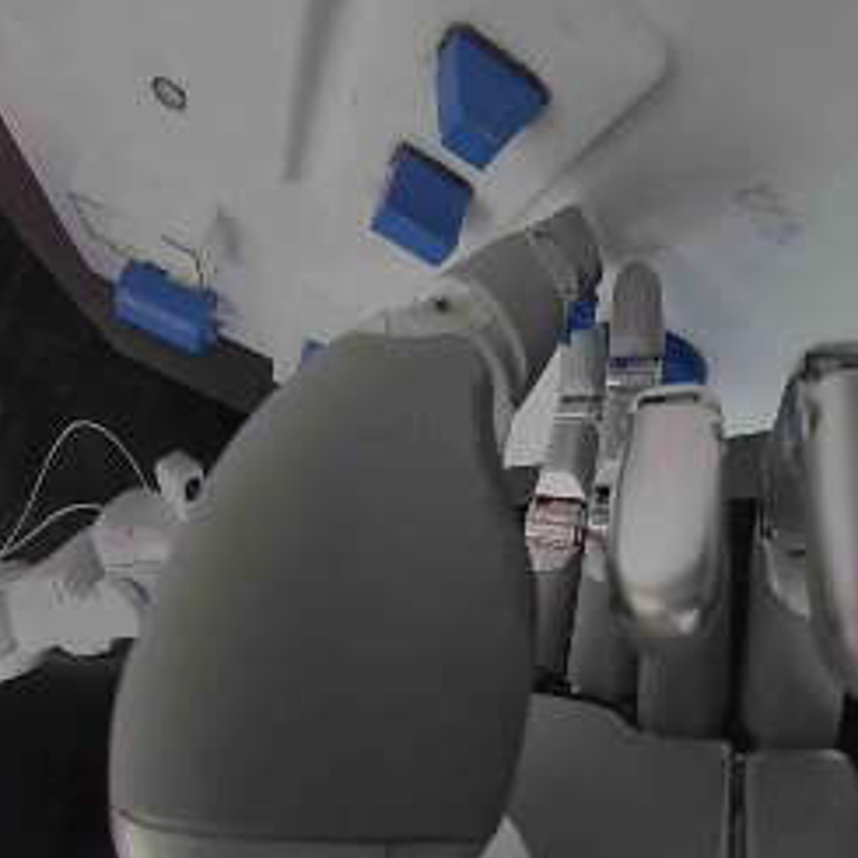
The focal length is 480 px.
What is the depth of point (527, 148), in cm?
10.7
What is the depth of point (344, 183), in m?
0.133
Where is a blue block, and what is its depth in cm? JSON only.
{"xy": [485, 96], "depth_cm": 8.4}
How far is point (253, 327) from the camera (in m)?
0.293
